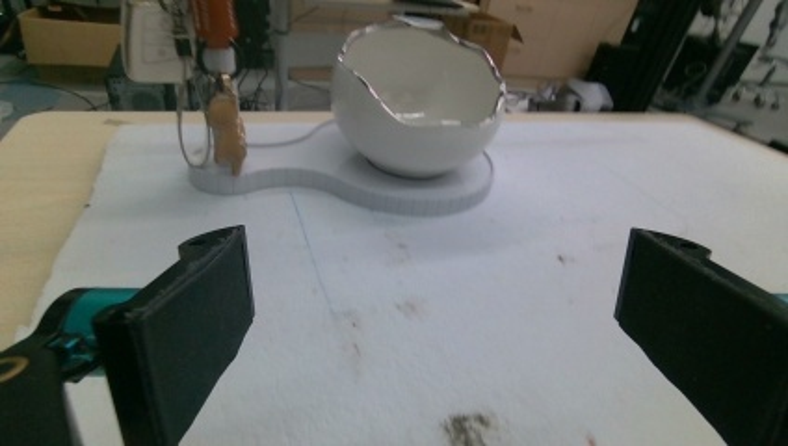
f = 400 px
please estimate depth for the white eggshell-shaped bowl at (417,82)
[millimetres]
358 millimetres.
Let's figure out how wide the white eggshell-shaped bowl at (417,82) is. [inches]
5.0 inches.
